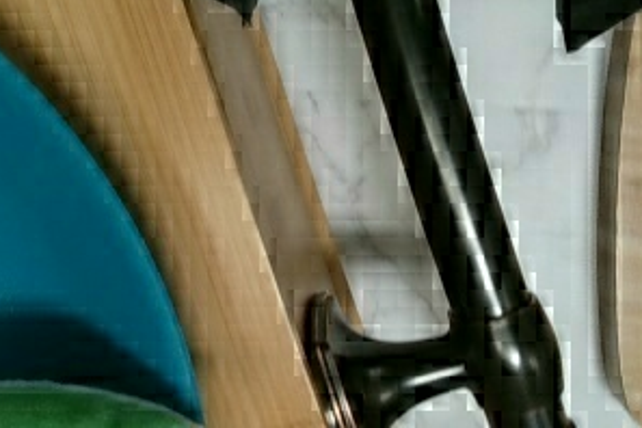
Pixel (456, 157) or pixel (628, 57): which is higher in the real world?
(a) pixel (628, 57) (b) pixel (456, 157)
b
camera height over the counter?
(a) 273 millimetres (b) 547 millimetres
a
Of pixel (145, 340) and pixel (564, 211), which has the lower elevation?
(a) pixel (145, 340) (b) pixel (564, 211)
b
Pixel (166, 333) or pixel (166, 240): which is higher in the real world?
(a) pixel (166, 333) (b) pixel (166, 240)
a
